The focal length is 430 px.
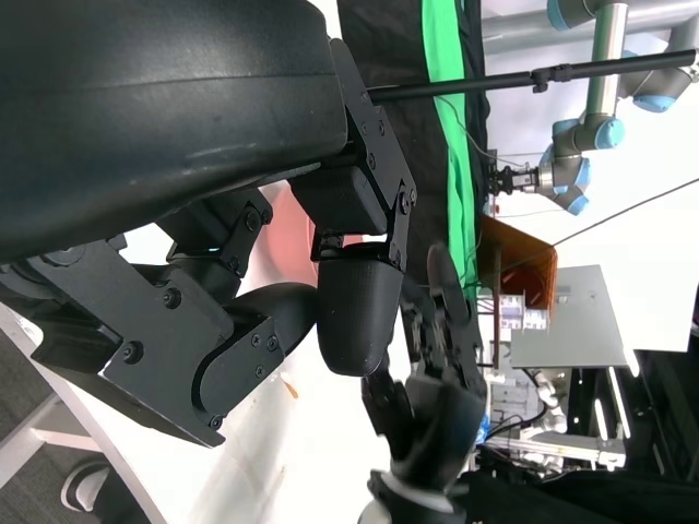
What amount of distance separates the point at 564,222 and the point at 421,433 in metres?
2.08

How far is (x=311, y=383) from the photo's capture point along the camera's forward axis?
475mm

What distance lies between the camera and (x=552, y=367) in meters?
1.41

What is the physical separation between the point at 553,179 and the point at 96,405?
1.32 metres

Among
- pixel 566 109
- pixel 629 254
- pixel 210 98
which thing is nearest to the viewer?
pixel 210 98

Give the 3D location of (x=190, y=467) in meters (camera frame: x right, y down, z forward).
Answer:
(-0.110, 0.138, 0.287)

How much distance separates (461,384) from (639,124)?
201.8 centimetres

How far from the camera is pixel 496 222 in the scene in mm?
1303

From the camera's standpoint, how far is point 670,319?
2230 millimetres

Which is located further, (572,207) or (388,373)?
(572,207)

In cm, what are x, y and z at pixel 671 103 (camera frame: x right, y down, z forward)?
(108.0, -54.5, 146.5)

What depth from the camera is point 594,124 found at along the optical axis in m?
1.13

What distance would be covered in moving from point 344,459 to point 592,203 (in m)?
1.95

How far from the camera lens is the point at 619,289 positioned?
2225mm

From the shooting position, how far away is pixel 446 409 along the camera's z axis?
0.28 m

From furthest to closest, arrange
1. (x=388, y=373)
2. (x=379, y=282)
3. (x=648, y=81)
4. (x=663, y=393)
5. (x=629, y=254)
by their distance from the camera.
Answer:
(x=663, y=393)
(x=629, y=254)
(x=648, y=81)
(x=388, y=373)
(x=379, y=282)

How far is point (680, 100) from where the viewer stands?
171.3 cm

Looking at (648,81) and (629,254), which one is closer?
(648,81)

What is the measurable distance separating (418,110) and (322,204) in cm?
79.5

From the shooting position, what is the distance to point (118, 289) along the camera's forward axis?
0.256 feet

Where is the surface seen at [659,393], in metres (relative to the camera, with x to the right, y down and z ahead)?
(2.950, 1.278, 4.159)

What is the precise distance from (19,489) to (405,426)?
1035mm

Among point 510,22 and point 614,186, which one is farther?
point 614,186
